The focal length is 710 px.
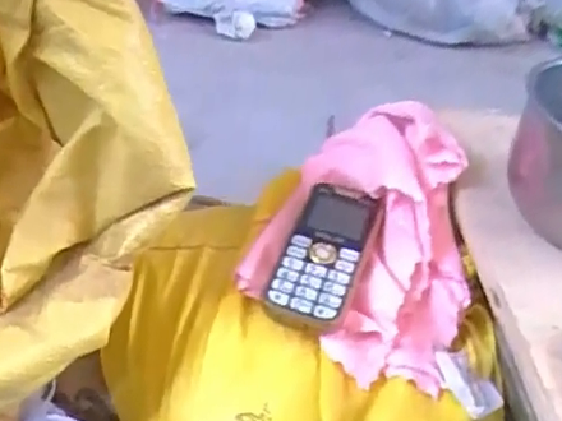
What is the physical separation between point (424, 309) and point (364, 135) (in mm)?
163

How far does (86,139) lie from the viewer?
44.4cm

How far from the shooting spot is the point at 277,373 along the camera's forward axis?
1.558 ft

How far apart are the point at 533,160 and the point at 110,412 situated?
371 millimetres

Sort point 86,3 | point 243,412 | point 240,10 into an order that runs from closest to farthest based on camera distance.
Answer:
point 86,3
point 243,412
point 240,10

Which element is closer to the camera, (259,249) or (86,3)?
(86,3)

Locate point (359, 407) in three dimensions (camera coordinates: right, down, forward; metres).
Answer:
(0.052, 0.131, 0.476)

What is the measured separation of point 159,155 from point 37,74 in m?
0.09

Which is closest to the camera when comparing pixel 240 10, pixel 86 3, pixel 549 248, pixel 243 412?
pixel 86 3

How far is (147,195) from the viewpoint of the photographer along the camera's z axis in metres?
0.45

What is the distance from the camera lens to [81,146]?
44.8 cm

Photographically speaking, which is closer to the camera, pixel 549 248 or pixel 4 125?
pixel 4 125

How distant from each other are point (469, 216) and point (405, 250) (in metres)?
0.07

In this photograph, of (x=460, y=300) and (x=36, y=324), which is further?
(x=460, y=300)

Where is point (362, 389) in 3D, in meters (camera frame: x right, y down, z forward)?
(0.055, 0.121, 0.484)

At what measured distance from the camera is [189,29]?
216.6 cm

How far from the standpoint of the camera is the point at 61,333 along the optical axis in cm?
41.9

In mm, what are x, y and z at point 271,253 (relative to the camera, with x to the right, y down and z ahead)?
(-7, 32, 537)

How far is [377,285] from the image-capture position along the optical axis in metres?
0.52

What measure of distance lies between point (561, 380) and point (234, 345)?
20.6 centimetres

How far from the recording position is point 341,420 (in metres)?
0.47

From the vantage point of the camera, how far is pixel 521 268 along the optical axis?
0.52 metres

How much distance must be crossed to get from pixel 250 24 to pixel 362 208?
1.96m
